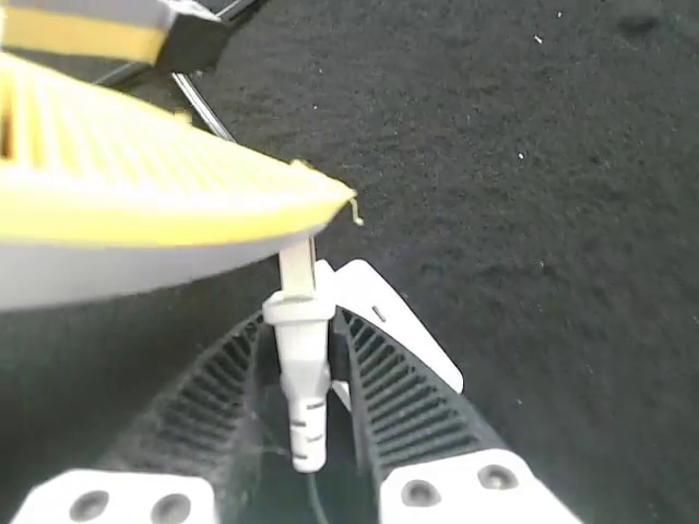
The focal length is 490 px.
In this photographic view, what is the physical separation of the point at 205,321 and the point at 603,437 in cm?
12.8

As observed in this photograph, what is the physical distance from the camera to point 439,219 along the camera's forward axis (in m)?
0.178

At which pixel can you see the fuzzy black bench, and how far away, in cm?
(546, 218), 18.3 cm

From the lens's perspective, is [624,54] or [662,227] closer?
[662,227]

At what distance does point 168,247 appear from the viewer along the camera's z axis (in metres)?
0.061

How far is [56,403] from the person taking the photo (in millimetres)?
141

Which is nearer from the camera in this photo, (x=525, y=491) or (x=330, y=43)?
(x=525, y=491)

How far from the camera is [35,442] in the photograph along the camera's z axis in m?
0.137

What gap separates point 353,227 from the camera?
0.174 metres

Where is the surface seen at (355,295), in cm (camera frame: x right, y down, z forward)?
(0.4, 1.3, 15.4)

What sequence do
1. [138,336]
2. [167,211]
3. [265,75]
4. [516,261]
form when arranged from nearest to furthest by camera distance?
[167,211]
[138,336]
[516,261]
[265,75]

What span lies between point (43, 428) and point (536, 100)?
0.209 metres

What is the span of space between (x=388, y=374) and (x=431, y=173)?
104mm

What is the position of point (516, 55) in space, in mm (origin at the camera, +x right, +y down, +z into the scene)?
(74, -86, 215)

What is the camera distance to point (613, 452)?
0.152 metres

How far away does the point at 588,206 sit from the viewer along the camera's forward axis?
0.187 m

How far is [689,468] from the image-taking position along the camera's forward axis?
0.152 metres

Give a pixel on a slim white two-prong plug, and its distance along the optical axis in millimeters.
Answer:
(304, 382), 113 millimeters

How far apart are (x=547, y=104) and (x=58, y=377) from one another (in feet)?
0.664
